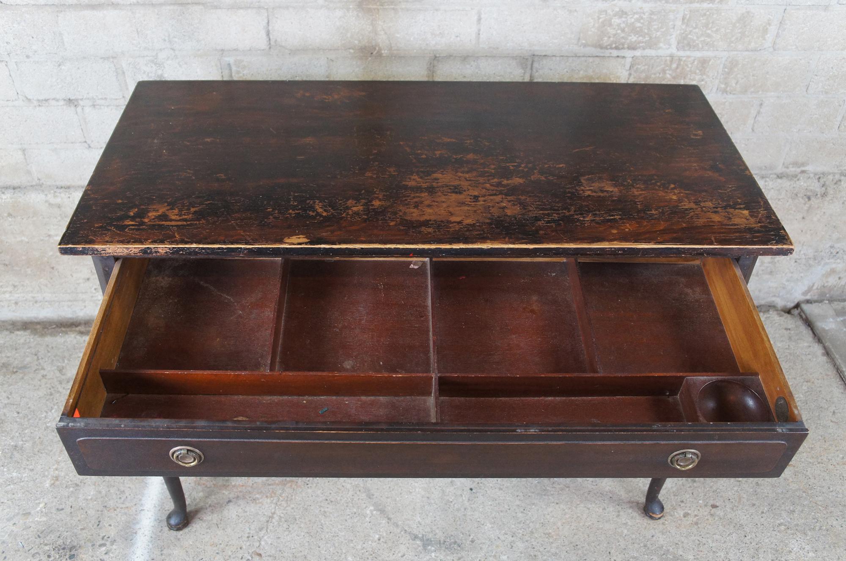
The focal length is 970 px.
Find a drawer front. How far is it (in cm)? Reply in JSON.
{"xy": [431, 461], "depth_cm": 128.6}
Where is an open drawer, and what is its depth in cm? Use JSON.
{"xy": [433, 369], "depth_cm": 136.3}
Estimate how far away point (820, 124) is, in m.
1.756
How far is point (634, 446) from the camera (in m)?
1.265
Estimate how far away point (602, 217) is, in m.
1.306
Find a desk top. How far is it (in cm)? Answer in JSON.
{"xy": [419, 172], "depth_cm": 138.0}
